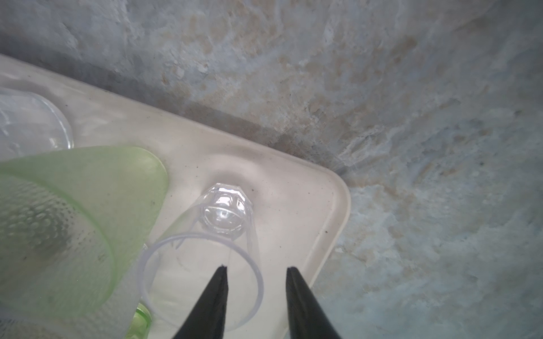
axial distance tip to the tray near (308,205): 0.068 metres
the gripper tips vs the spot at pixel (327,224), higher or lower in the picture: Lower
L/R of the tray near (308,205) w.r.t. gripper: Right
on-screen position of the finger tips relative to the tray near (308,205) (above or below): Below
